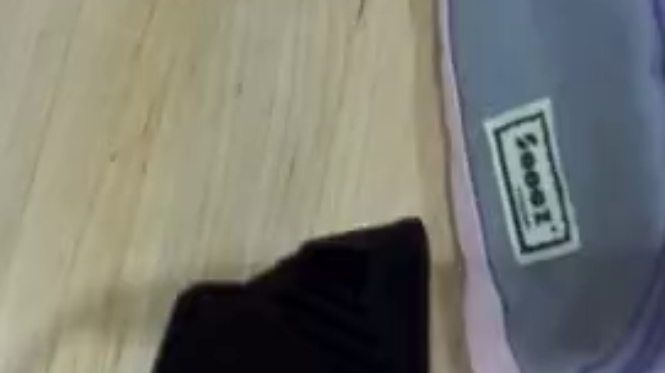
[request] Checking: how far is pixel (x=452, y=249) from my camera right now? In cm, please. No need to be exact.
[reply] The photo places pixel (x=452, y=249) at a depth of 28 centimetres.
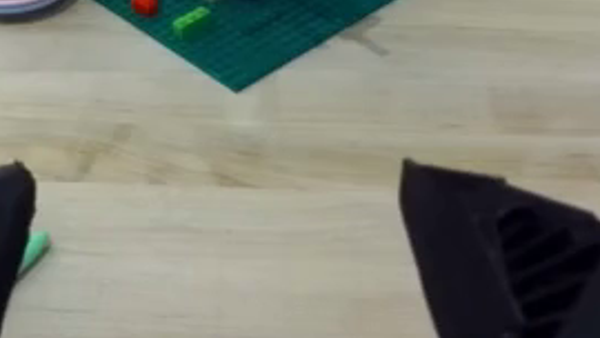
[request] Checking: how far is pixel (x=138, y=330) from my camera right now? In cm, please. No need to be exact.
[reply] The photo places pixel (x=138, y=330) at a depth of 34 centimetres.
